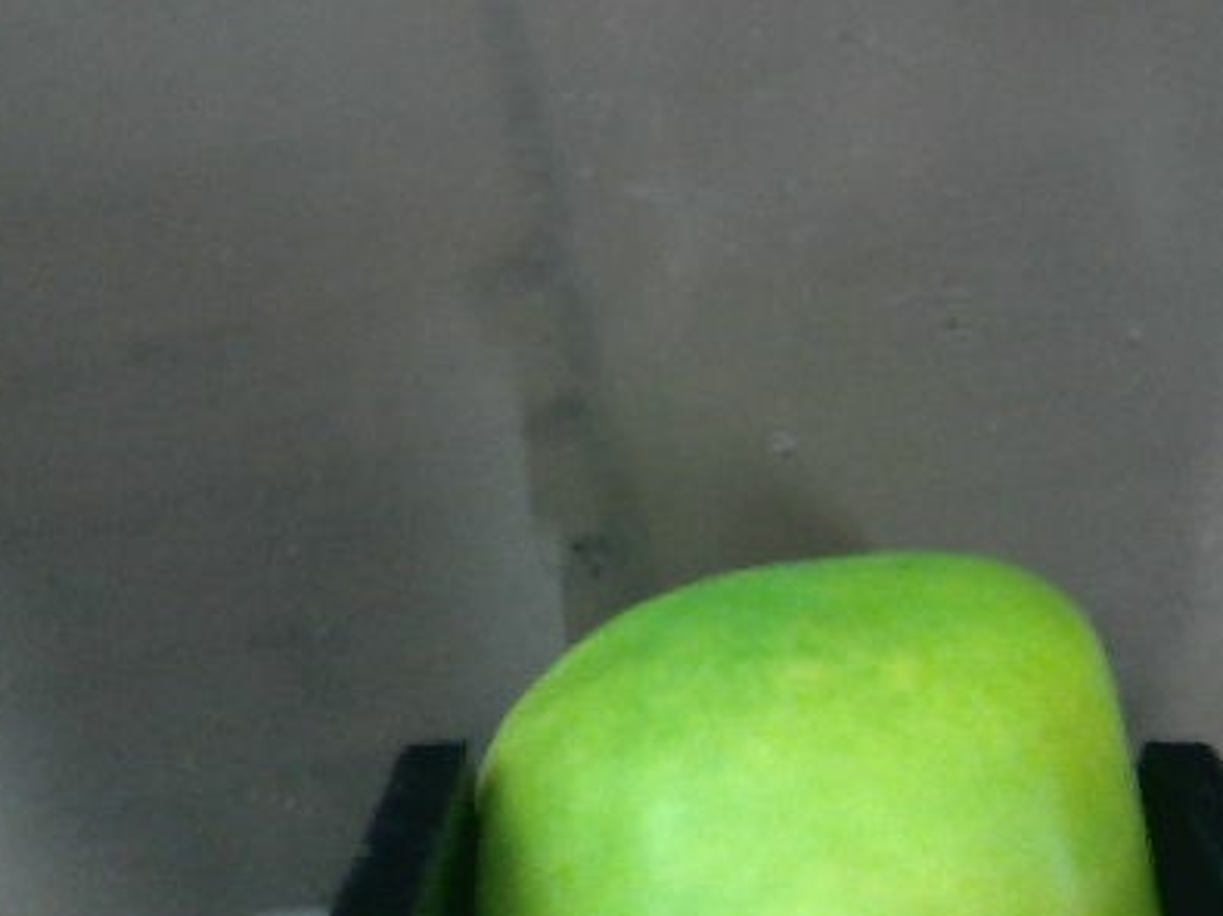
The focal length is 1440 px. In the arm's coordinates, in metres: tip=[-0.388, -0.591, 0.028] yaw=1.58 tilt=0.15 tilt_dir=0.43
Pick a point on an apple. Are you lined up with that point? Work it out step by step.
Apple: pixel (805, 787)
Going straight down, the gripper lands at: (787, 656)
Gap right in the image ~ -0.005 m
Gap up in the image ~ 0.018 m, after correcting for the viewing angle (in raw pixels, the point is below the landing spot)
Image right, in the arm's axes = (cos(yaw), sin(yaw)) = (cos(1.58), sin(1.58)) = (-0.009, 1.000)
Image up, in the arm's axes = (-sin(yaw), cos(yaw)) = (-1.000, -0.009)
Move = gap right * image right + gap up * image up = -0.005 * (-0.009, 1.000) + 0.018 * (-1.000, -0.009) = (-0.018, -0.005) m
Target = tip + move = (-0.388, -0.591) + (-0.018, -0.005) = (-0.406, -0.596) m
Distance to move = sqrt((-0.018)**2 + (-0.005)**2) = 0.019 m
Lined up (within 0.02 m)? 0.019 < 0.02, so yes
